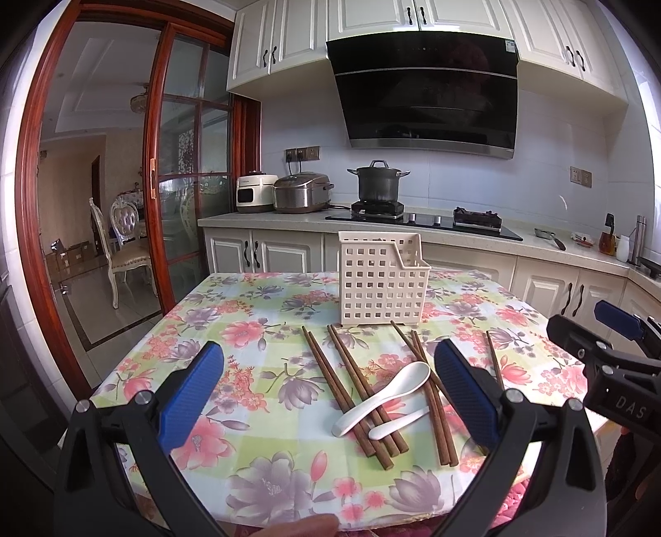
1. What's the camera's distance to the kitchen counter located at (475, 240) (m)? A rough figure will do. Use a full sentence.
The camera is separated from the kitchen counter located at (475, 240) by 0.74 m.
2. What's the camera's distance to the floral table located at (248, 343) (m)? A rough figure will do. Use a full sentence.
The camera is separated from the floral table located at (248, 343) by 0.37 m.
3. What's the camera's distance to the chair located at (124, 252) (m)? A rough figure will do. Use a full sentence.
The camera is separated from the chair located at (124, 252) by 2.07 m.
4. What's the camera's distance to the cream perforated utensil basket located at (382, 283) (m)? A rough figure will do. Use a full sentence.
The camera is separated from the cream perforated utensil basket located at (382, 283) by 0.40 m.
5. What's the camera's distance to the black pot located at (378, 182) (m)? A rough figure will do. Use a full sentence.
The camera is separated from the black pot located at (378, 182) by 1.06 m.
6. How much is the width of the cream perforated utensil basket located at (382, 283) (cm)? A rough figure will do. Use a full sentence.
To fit around the cream perforated utensil basket located at (382, 283), the fingers should spread 15 cm.
